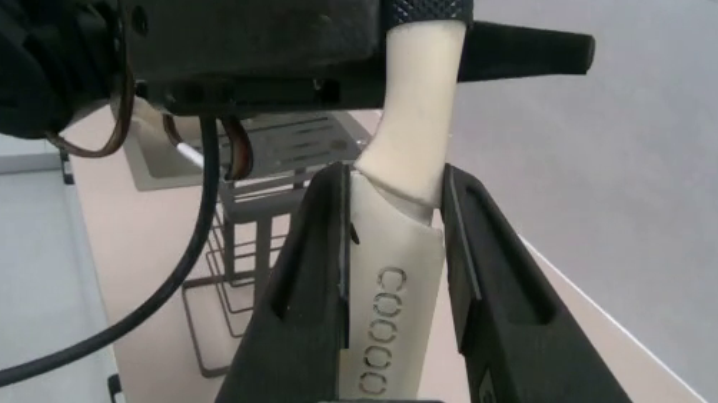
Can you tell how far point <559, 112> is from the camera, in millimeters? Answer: Close to 637 millimeters.
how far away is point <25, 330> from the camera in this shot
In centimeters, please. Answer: Roughly 122.5 centimeters from the viewpoint.
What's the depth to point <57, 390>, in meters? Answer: Point <57, 390> sits about 1.132 meters away.
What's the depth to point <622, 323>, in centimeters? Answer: About 60.4 centimeters from the camera.
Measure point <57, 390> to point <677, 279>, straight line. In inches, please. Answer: Straight line: 51.3 inches.
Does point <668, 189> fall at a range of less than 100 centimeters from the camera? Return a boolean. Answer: true
